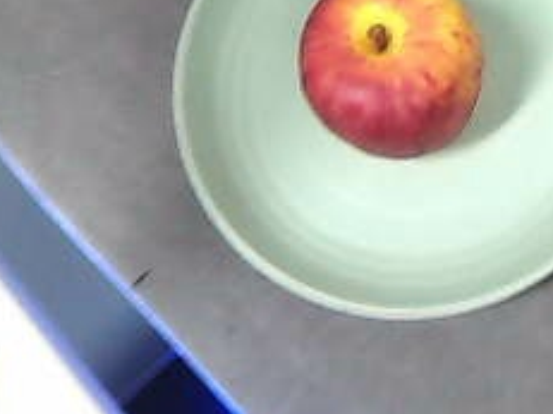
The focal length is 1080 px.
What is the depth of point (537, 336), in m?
0.432
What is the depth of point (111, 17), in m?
0.501
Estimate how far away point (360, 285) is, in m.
0.436
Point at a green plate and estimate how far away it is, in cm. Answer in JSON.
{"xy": [451, 230], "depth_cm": 44.0}
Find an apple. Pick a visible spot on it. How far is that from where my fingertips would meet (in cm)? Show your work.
Where the fingertips would meet: at (307, 334), depth ~ 13.4 cm
Apple: at (389, 39), depth ~ 40.2 cm
Forward = object depth - fingertip depth = 40.2 - 13.4 = 26.8 cm
Right of the fingertips ~ 3.0 cm
Down from the fingertips ~ -5.8 cm
Distance = sqrt(forward**2 + right**2 + down**2) = sqrt(26.8**2 + 3.0**2 + (-5.8)**2) = 27.6 cm
